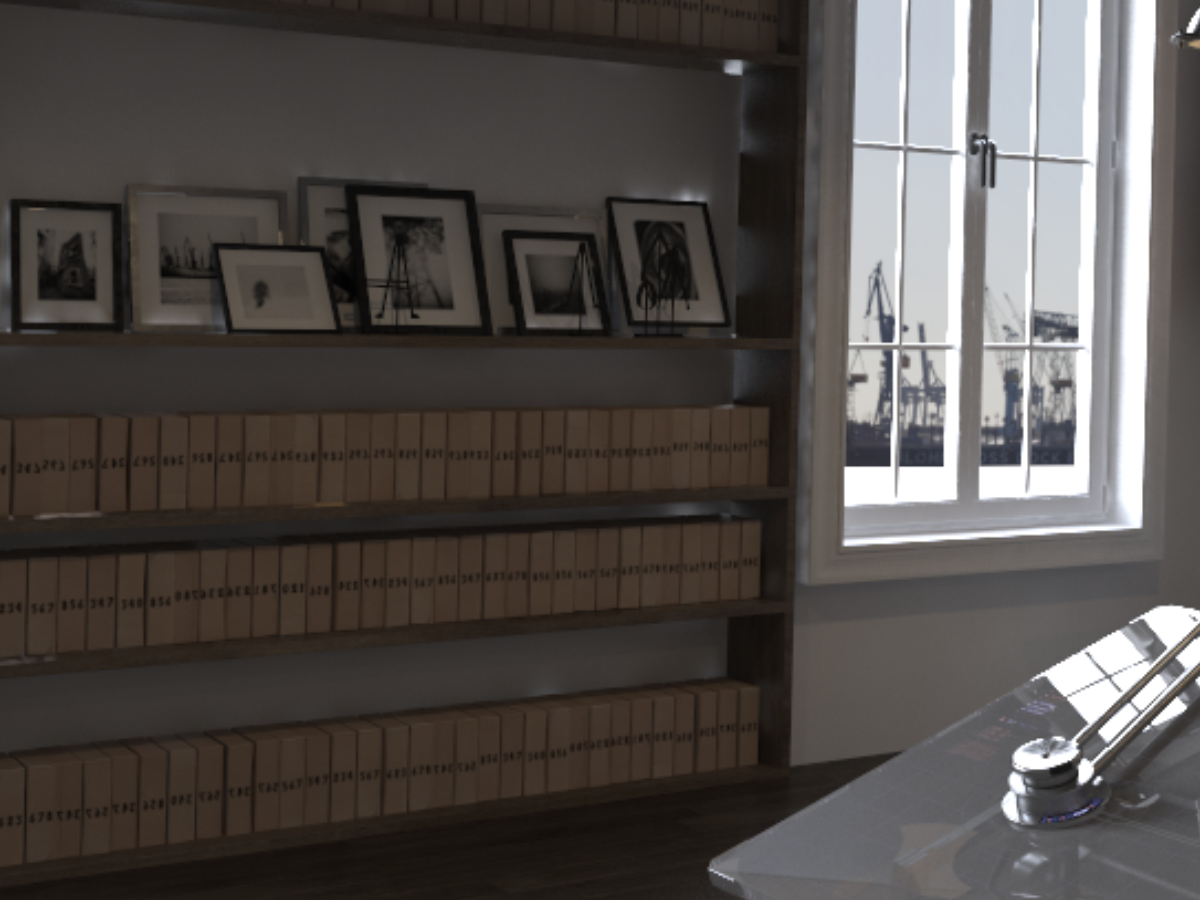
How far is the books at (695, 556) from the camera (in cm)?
560.6
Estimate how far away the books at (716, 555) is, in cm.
564.4
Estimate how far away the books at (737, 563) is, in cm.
567.8
